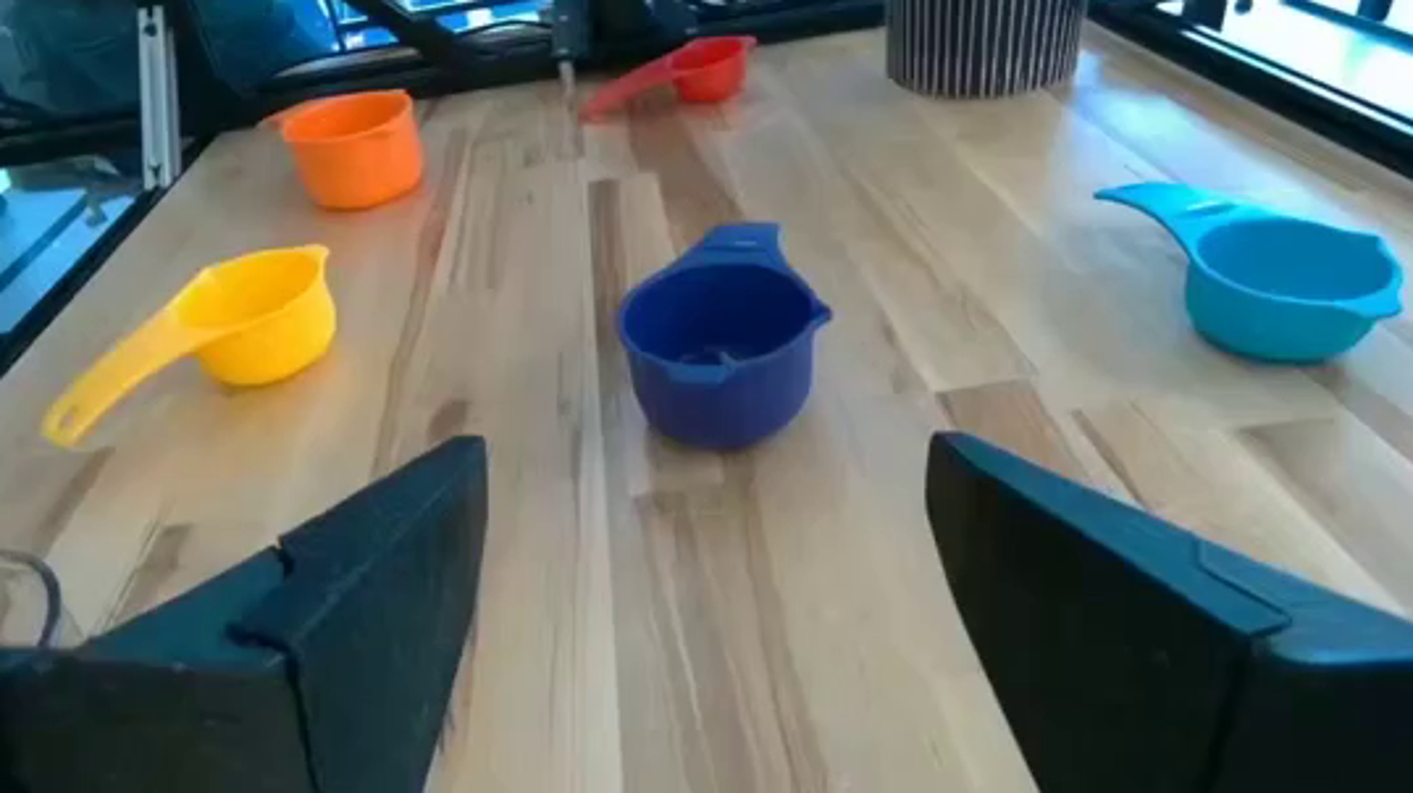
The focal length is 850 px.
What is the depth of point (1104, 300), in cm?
37.3
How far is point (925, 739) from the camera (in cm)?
22.8
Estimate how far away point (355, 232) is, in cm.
53.5
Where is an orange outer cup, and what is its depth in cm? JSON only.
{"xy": [353, 140], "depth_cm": 53.5}
